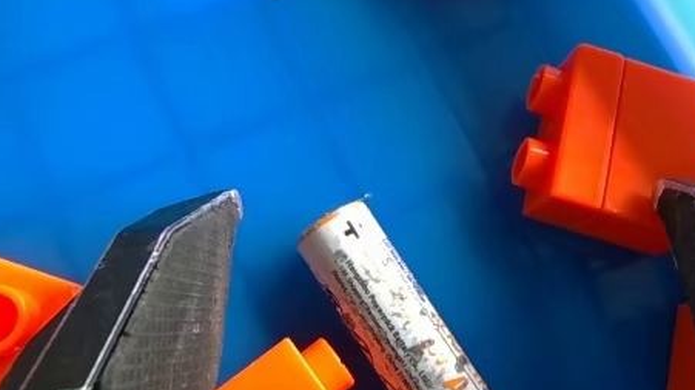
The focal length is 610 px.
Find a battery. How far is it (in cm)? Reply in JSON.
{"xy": [433, 383], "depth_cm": 9.2}
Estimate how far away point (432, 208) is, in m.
0.116
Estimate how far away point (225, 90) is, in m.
0.118
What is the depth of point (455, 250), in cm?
11.4
